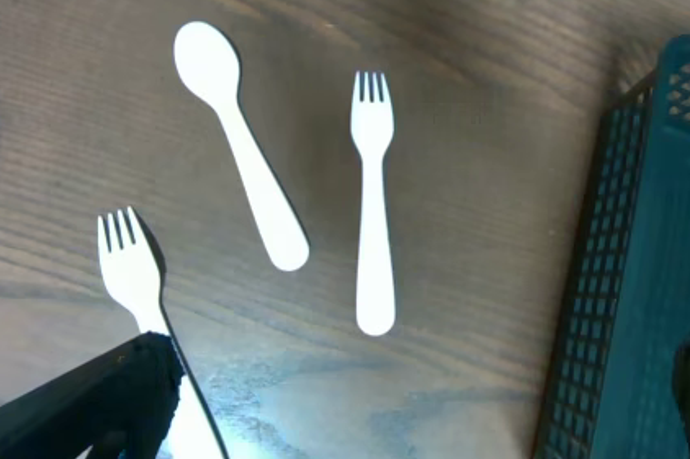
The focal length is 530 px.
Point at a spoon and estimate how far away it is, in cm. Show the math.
Location: (205, 53)
Endpoints: (187, 23), (305, 262)
Span in the image = sqrt((305 - 187)^2 + (262 - 23)^2) = 267 px
Actual span ≈ 16.0 cm
Depth = focal length * actual span / span in the image = 530 * 16.0 / 267 = 31.8 cm
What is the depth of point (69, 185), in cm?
29.1
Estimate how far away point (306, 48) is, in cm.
33.1
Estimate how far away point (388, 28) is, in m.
0.344
